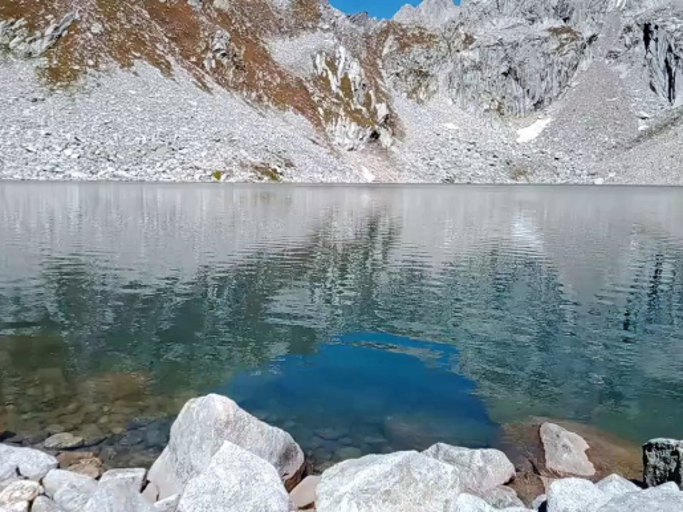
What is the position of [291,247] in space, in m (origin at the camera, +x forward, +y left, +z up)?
(43.67, 3.70, 0.62)

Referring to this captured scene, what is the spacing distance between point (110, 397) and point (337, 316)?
38.0 ft

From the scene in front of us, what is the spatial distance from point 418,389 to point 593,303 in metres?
14.6

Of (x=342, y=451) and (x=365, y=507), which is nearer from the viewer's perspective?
(x=365, y=507)

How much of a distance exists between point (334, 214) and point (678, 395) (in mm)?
53819

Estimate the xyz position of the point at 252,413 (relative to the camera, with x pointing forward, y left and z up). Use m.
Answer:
(16.29, 2.44, -4.31)

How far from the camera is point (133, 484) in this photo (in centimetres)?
1126

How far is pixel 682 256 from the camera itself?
4352 cm

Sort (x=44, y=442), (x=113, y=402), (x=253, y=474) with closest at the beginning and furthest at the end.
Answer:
(x=253, y=474)
(x=44, y=442)
(x=113, y=402)

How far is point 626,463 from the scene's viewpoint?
14.4 metres

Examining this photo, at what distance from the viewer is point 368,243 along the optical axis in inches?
1853

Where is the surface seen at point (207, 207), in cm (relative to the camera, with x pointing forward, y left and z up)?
(7021, 1589, 573)

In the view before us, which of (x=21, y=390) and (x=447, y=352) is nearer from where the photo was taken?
(x=21, y=390)

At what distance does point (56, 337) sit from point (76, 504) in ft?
41.7

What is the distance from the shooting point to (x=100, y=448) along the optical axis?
44.5 ft

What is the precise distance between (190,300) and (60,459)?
1476 centimetres

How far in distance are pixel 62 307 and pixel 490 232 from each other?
40319mm

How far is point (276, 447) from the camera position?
40.7ft

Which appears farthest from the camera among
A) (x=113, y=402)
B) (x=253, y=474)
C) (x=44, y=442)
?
(x=113, y=402)

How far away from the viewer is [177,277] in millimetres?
31982

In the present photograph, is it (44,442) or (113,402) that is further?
(113,402)

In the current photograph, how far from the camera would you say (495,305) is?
28.4 m

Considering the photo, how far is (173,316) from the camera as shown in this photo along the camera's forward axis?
24.8 metres
